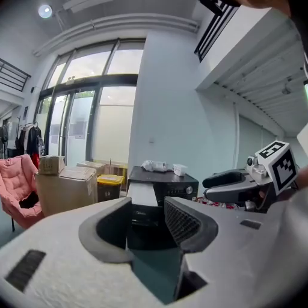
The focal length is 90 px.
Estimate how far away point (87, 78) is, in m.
1.674
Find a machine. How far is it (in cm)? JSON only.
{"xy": [166, 188], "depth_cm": 66.7}
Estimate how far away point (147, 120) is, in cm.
154.8
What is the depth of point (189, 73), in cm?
151.9
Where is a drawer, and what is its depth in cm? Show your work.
Location: (142, 194)
Endpoints: (127, 193), (155, 195)
Apparent size = √((155 − 127)² + (195 − 193)²) = 28 px
True size ≈ 16.9 cm
Depth = focal length × true size ÷ apparent size = 90 × 16.9 ÷ 28 = 54.3 cm
